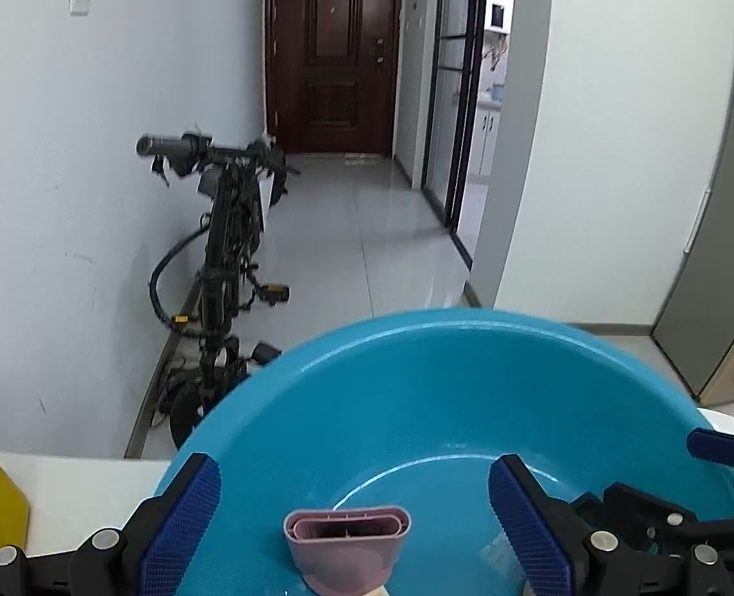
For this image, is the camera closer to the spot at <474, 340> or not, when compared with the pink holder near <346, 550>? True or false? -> False.
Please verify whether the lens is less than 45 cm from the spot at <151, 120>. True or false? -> False.
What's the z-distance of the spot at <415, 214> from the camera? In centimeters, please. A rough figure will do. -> 260 cm.
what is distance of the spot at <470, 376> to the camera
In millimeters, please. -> 249 mm.
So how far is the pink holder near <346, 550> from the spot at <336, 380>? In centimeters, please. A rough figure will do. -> 10 cm.
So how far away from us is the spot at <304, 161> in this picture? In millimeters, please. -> 3558 mm.
